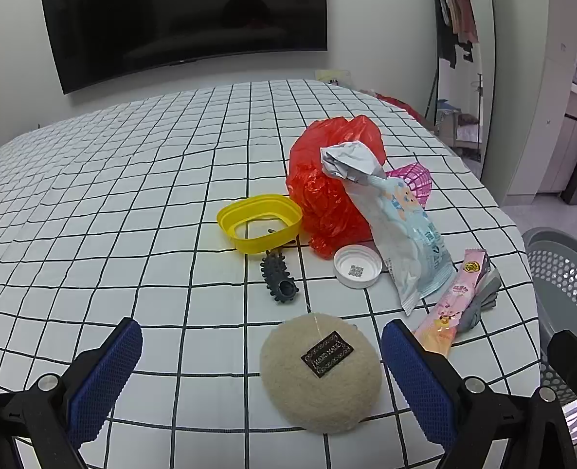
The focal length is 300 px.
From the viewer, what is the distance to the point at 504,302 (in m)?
0.211

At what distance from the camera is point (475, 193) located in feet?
1.092

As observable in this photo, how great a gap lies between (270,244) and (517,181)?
1.869 metres

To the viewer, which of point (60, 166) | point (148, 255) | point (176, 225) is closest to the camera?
point (148, 255)

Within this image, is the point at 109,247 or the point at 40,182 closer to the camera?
the point at 109,247

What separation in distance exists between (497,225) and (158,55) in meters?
1.490

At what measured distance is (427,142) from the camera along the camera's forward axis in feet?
1.428

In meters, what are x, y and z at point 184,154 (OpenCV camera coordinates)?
(-0.151, -0.118, 0.407)

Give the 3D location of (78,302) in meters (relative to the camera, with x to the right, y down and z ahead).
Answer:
(-0.187, 0.062, 0.214)

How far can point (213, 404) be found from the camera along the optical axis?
6.41 inches

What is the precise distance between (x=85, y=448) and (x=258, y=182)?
316 mm

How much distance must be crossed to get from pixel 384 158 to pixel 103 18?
5.035 ft

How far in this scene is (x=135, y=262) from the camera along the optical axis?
25.3 centimetres

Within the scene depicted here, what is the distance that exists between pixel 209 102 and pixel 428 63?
1370 mm

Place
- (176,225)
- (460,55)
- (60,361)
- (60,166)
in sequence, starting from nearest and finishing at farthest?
(60,361), (176,225), (60,166), (460,55)

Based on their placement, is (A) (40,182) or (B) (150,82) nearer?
(A) (40,182)

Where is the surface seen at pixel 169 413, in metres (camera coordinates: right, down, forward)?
(-0.074, 0.115, 0.155)

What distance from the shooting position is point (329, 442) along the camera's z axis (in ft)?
0.478

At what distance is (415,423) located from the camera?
0.150m

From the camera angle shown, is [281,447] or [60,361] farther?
[60,361]

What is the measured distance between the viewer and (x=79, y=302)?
21.4 centimetres

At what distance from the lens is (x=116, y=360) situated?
0.079 metres

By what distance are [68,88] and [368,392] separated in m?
1.794
